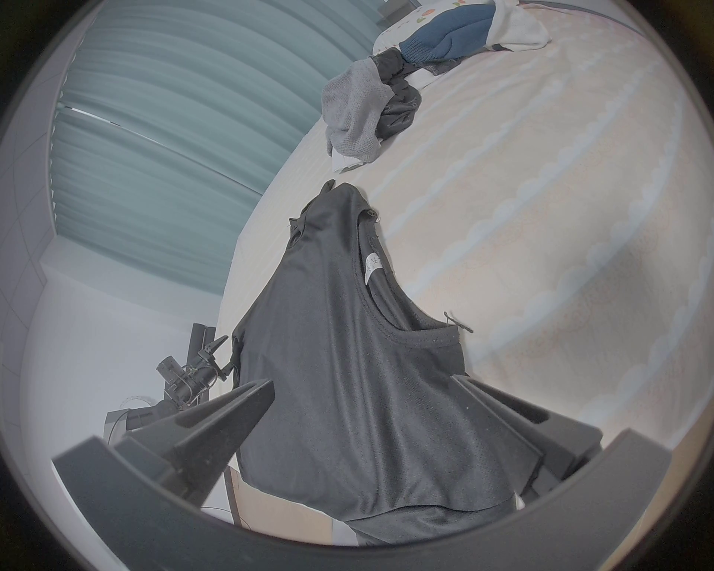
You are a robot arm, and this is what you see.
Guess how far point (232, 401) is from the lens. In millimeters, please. Approximately 62 mm.
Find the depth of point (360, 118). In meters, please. Approximately 0.236 m.
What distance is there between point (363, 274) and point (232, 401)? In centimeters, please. Approximately 17.4 cm.
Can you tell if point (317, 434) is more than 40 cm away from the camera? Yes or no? No.
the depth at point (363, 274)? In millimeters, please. Approximately 215 mm.
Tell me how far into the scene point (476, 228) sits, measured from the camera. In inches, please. Approximately 5.6 in.
